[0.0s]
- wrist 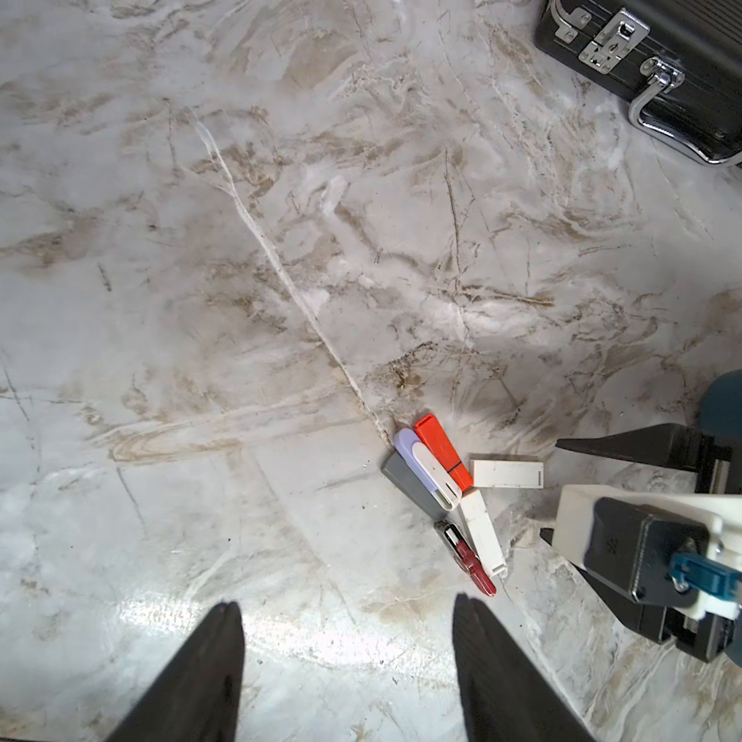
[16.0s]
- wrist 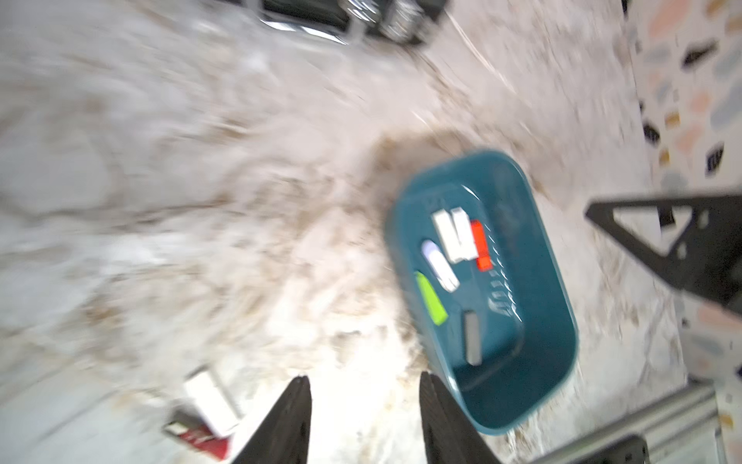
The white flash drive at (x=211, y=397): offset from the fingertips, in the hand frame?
left by 13.4cm, down by 12.5cm and forward by 7.9cm
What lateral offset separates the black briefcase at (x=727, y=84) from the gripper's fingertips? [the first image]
right by 28.2cm
